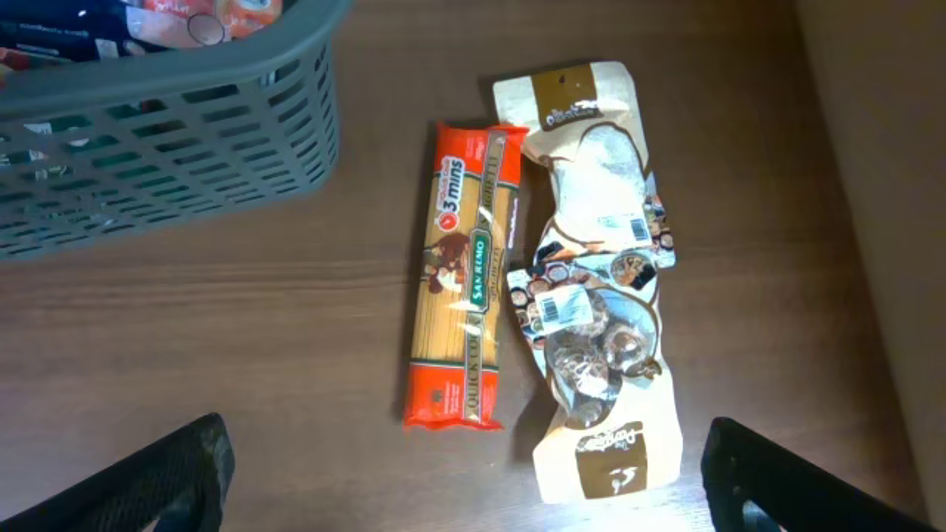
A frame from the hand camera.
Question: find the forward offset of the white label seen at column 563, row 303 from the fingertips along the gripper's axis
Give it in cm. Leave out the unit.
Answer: 33.7

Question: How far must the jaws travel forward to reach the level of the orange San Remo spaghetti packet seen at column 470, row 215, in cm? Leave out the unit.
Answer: 36.6

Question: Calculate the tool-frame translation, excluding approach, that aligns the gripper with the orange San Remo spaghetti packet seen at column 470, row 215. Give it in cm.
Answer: 0.1 left and 7.6 down

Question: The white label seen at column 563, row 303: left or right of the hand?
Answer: right

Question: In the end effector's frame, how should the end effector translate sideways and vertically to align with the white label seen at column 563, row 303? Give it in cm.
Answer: 9.0 right and 15.6 down

